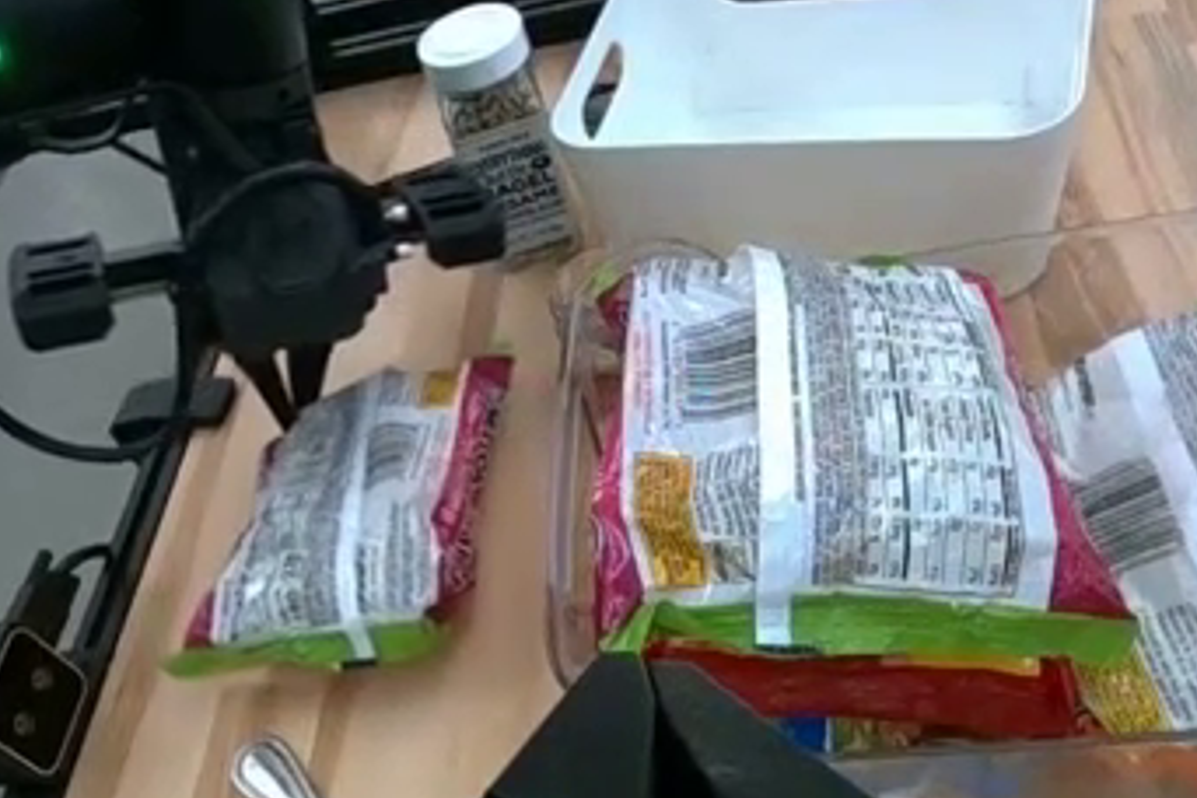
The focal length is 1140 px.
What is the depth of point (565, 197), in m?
0.491
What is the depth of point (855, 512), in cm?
24.7
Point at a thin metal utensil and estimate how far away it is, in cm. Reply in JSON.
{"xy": [274, 785], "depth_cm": 39.4}
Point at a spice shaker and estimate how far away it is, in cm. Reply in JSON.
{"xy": [477, 50], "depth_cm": 42.8}
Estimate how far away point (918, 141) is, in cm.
38.8
